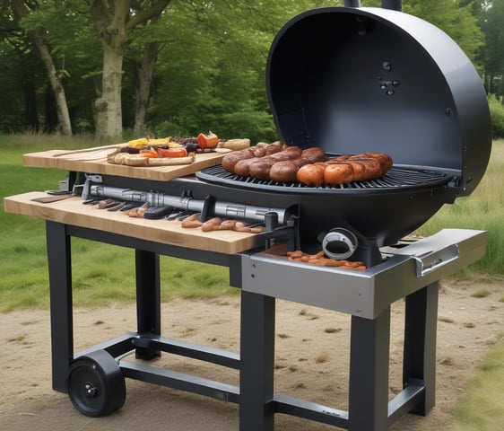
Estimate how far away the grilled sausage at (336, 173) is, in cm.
257.8
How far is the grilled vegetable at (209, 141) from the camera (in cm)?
343.2
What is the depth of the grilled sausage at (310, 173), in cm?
260.2
